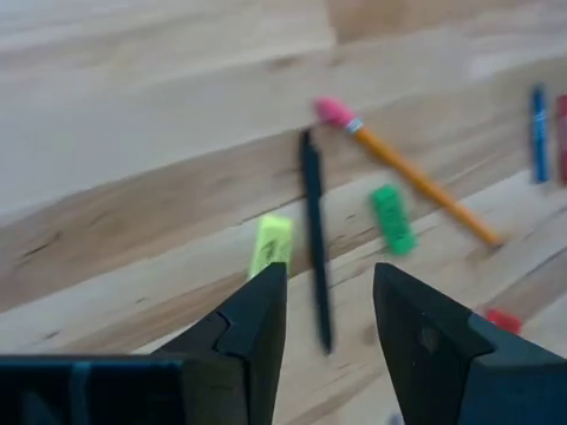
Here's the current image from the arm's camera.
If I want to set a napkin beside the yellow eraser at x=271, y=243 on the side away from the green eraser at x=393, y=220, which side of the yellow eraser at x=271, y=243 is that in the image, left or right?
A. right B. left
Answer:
B. left
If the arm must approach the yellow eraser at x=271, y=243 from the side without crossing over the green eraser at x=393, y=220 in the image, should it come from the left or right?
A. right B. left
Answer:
B. left
